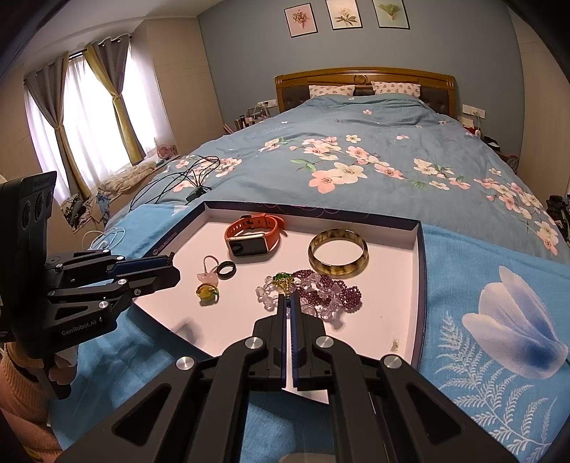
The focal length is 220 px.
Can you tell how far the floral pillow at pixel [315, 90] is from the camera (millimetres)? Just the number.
1662
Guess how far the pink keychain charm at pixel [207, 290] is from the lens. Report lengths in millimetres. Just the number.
203
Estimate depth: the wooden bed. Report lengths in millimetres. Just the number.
1173
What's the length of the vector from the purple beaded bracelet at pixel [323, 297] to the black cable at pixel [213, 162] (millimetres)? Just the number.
963
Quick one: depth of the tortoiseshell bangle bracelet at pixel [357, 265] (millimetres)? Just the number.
200
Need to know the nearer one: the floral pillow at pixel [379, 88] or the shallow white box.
shallow white box
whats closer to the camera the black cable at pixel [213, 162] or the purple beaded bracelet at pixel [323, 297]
purple beaded bracelet
